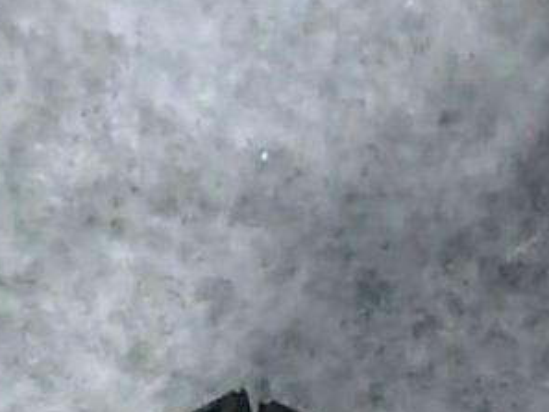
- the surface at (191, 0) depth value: 11.8 cm.
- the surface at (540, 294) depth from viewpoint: 12.4 cm.
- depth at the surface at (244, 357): 12.6 cm.
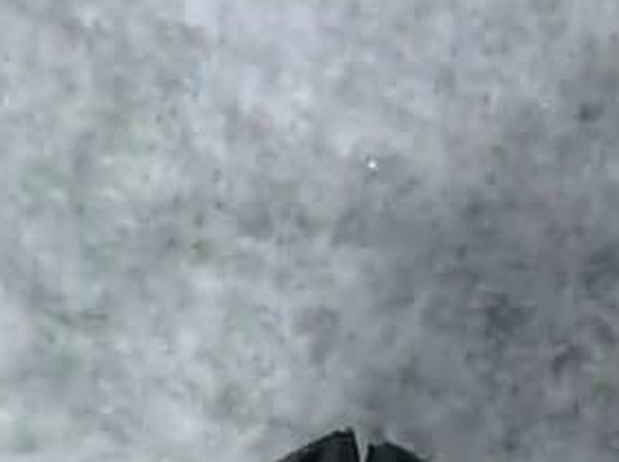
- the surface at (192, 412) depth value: 13.0 cm.
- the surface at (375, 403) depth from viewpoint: 12.8 cm.
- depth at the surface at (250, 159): 12.3 cm.
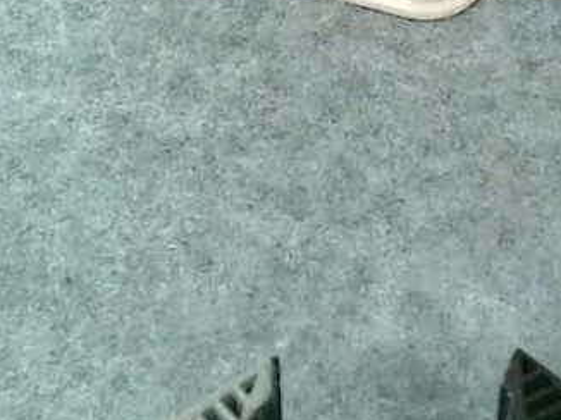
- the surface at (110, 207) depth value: 21.8 cm.
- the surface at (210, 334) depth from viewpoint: 19.8 cm.
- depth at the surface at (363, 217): 20.7 cm.
